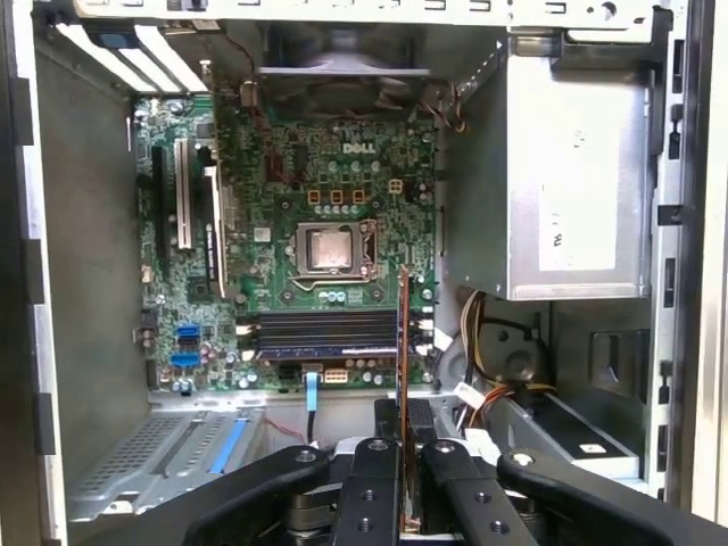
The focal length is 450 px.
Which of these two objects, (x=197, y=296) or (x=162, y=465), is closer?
(x=162, y=465)

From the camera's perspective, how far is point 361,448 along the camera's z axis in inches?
4.68

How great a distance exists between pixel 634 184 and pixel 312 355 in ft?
0.82

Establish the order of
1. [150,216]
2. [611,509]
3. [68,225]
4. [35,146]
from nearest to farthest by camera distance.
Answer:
[611,509], [35,146], [68,225], [150,216]

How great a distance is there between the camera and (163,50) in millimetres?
278

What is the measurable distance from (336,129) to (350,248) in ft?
0.32

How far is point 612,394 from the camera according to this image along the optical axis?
289 mm

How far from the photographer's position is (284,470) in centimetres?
10.2

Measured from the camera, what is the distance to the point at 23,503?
0.22 m

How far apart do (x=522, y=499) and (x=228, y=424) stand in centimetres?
30.6

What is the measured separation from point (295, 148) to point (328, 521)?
1.039 ft

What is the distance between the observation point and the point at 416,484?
122 millimetres

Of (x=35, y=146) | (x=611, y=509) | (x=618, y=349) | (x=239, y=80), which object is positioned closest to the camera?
(x=611, y=509)

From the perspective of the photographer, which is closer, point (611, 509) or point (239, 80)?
point (611, 509)

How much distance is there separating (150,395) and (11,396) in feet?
0.56

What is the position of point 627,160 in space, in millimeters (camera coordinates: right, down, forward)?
(142, -63, 241)

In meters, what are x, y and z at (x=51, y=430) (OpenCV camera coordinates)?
(-0.159, 0.077, 0.225)

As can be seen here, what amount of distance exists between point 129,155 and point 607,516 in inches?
15.36

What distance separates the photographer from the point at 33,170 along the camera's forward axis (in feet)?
0.71

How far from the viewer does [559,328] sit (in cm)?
38.9

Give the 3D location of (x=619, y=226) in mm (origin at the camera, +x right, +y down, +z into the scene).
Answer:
(139, -28, 244)

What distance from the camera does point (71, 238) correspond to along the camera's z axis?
0.923 feet
